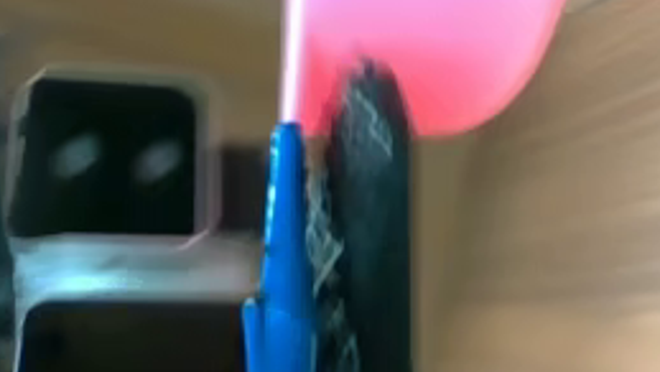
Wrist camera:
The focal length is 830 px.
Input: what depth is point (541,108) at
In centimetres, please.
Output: 81.7
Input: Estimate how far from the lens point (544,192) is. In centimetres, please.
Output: 76.8
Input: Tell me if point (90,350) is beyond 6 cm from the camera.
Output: yes
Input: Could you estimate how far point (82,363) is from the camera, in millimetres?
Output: 144
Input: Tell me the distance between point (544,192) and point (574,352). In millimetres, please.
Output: 167
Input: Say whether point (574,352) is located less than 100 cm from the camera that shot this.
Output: yes
